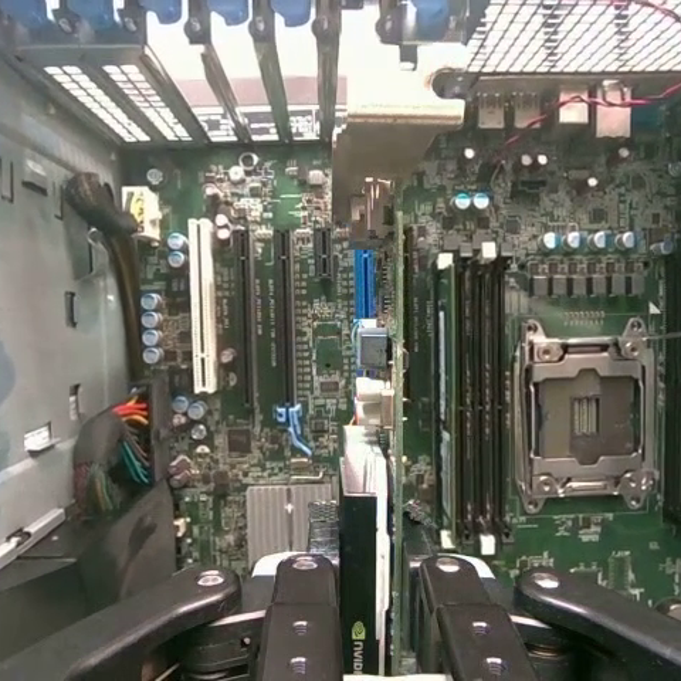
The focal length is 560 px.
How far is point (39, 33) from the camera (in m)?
0.17
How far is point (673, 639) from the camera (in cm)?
8.2
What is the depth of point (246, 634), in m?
0.09
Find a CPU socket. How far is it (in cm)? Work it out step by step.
Pixel: (583, 405)
Opposite edges: (582, 338), (585, 496)
Apparent span = sqrt((585 - 582)^2 + (496 - 338)^2) = 158 px
True span: about 8.3 cm
Depth = focal length * true span / apparent span = 560 * 8.3 / 158 = 29.4 cm
